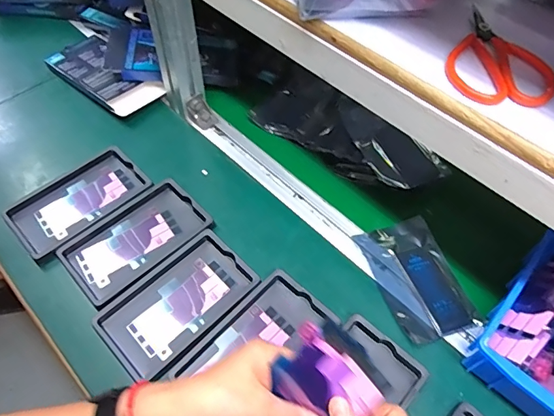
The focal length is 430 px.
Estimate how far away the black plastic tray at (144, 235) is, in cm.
51.2
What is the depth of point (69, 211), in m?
0.533
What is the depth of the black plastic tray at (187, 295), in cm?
46.8
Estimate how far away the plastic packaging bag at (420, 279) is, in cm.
49.7
